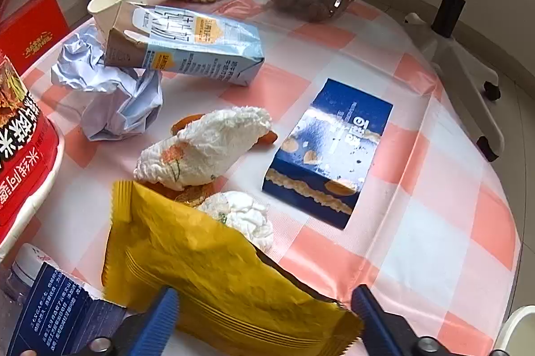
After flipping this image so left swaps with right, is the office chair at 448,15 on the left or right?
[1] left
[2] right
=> 1
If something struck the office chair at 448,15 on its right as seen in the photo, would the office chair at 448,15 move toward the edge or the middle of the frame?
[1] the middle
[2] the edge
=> 1
